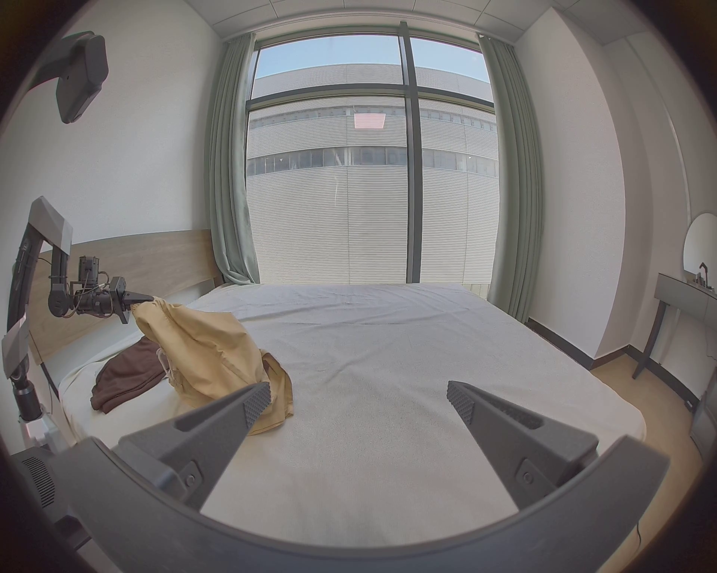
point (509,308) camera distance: 141.8 cm.
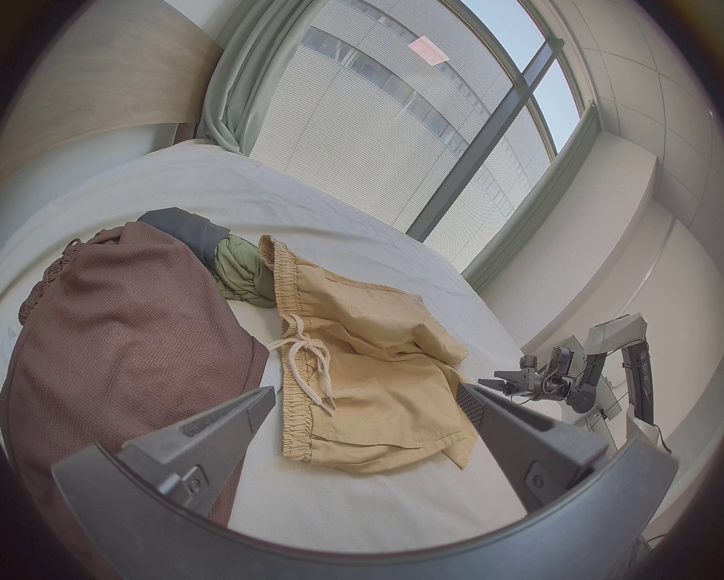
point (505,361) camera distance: 63.4 cm.
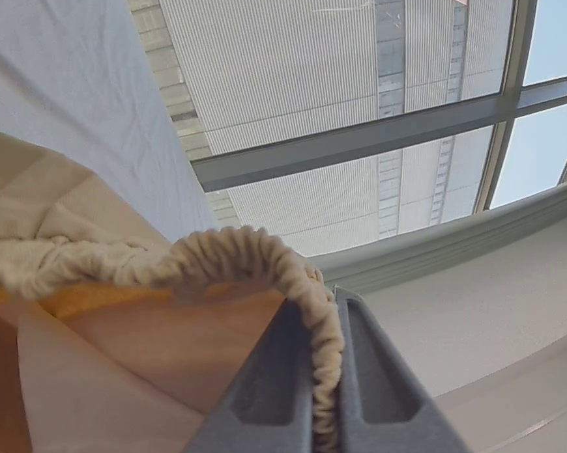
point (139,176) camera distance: 88.9 cm.
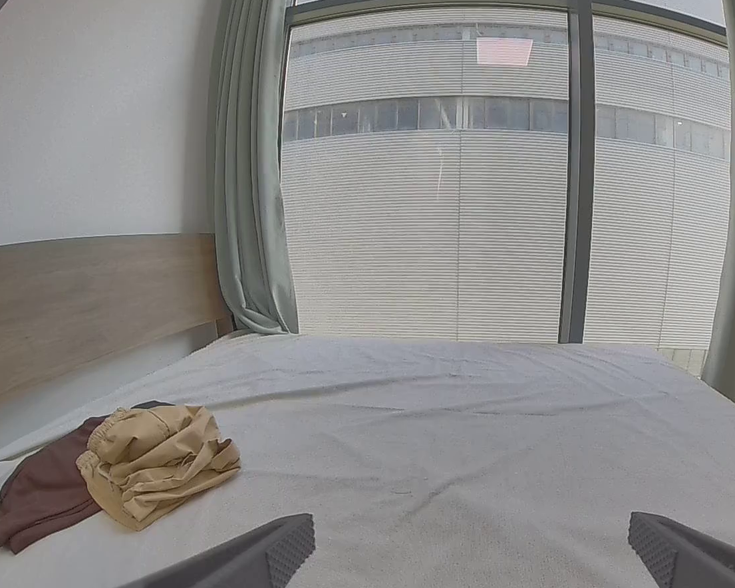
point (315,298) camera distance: 174.3 cm.
